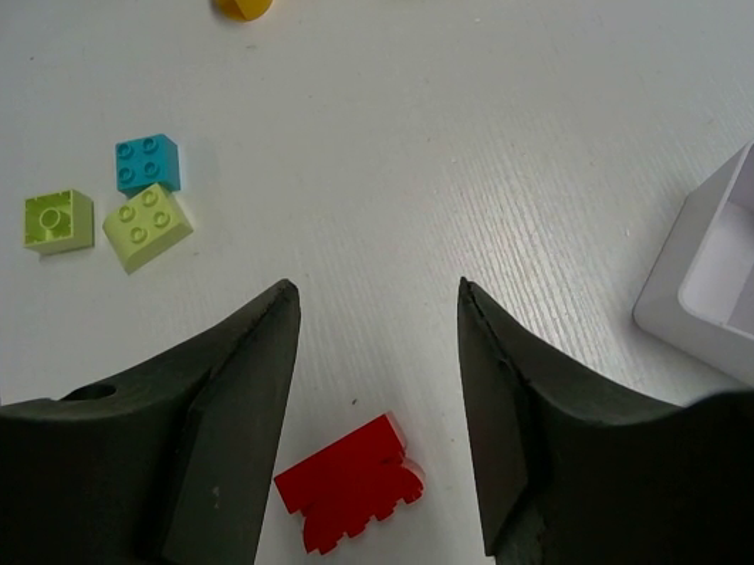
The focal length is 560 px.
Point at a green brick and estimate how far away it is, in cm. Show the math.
Location: (57, 217)
Edges: (58, 192), (58, 251)
Size in pixels = 251 - 192 = 59 px
Actual size ≈ 3.6 cm
Depth = focal length * actual size / size in pixels = 560 * 3.6 / 59 = 34.2 cm
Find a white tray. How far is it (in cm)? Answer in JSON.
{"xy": [749, 288], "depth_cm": 29.6}
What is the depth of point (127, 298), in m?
0.336
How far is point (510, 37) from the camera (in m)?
0.358
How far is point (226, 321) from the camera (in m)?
0.112
